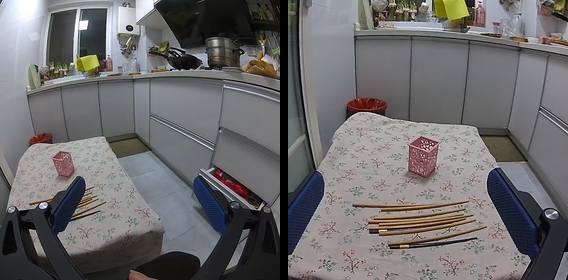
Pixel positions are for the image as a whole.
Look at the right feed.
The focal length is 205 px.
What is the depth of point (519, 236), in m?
0.074
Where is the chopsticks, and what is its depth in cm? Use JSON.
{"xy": [422, 224], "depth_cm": 44.6}
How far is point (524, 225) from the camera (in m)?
0.072
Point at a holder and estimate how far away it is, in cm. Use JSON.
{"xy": [423, 152], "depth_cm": 60.2}
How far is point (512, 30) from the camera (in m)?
1.530
